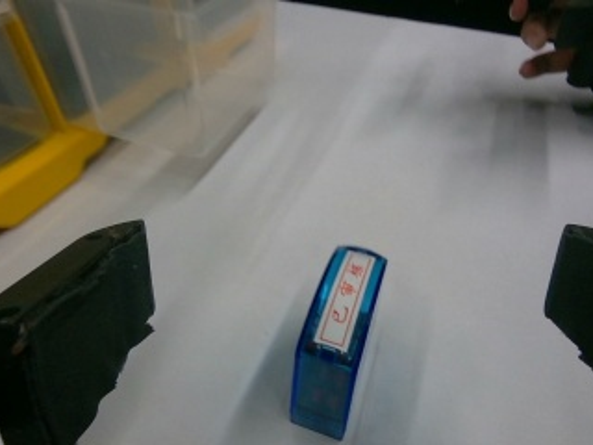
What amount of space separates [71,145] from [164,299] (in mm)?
120

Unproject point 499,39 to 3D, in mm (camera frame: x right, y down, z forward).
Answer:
(230, -207, 444)

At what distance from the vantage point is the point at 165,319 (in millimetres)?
187

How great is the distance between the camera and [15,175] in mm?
222

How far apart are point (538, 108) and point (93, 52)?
33.4 centimetres

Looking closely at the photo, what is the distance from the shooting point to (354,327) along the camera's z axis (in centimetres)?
12.0

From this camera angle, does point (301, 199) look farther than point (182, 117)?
Yes

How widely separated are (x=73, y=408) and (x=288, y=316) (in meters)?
0.13

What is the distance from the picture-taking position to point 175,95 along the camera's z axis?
210 millimetres

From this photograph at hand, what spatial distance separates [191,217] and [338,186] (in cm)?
9.2

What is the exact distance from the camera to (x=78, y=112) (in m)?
0.24

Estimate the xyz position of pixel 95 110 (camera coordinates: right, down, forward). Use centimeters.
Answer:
(-11.6, -6.5, 23.7)

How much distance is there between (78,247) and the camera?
0.08 metres

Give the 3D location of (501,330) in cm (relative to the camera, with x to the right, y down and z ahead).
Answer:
(9.6, 5.1, 18.4)

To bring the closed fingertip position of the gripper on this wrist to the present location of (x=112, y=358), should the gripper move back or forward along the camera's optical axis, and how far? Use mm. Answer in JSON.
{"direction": "back", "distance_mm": 36}

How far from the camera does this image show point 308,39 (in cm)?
43.6

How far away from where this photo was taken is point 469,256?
217mm

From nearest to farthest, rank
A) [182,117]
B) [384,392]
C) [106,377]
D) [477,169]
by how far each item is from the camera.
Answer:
[106,377], [384,392], [182,117], [477,169]

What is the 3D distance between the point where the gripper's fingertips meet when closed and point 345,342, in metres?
0.03

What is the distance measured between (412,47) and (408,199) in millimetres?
254

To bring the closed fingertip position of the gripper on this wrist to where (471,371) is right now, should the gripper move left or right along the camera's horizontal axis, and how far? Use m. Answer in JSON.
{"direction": "right", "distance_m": 0.062}

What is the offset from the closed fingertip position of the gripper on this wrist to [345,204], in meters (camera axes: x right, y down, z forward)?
(0.016, -0.018, 0.132)

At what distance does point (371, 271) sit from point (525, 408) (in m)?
0.09

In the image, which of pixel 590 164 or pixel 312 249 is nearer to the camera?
pixel 312 249

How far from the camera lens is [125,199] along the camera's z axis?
246mm

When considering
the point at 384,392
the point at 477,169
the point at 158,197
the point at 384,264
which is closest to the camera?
the point at 384,264

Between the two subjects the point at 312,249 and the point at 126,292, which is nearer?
the point at 126,292
